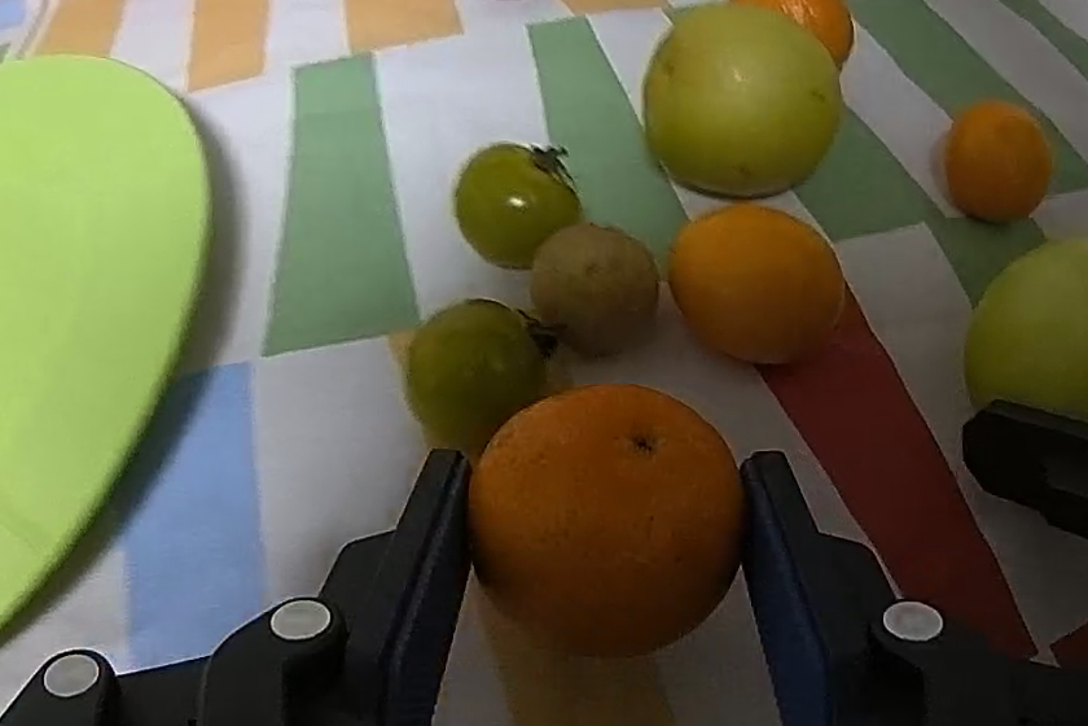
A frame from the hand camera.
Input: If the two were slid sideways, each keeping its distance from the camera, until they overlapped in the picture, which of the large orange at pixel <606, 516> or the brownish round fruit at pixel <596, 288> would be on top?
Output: the large orange
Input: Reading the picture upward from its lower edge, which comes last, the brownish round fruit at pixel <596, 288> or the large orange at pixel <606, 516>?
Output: the brownish round fruit
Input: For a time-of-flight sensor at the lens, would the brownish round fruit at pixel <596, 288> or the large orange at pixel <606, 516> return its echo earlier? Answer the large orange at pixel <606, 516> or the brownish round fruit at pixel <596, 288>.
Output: the large orange
